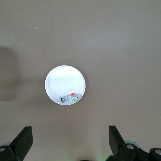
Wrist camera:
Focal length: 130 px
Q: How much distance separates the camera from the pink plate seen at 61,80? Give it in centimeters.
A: About 59.7 centimeters.
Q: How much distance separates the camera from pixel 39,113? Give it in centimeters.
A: About 63.2 centimeters.
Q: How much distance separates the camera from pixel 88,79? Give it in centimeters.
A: About 59.7 centimeters.
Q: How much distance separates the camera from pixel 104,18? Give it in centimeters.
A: About 54.9 centimeters.
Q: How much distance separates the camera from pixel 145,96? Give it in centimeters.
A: About 60.5 centimeters.
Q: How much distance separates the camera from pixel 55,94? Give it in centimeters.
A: About 60.8 centimeters.
